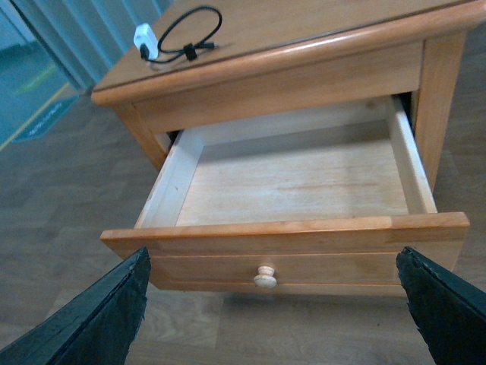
Whether the drawer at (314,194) is to the gripper's right.
A: No
B: Yes
B

Whether the small white charger is to the gripper's right.
A: No
B: Yes
A

From the wrist camera's point of view, how high or low is the round pale knob relative to the gripper's aim?
A: up by 177 millimeters
B: down by 177 millimeters
B

Depth reading at the drawer?
A: 432 millimeters
B: 643 millimeters
A

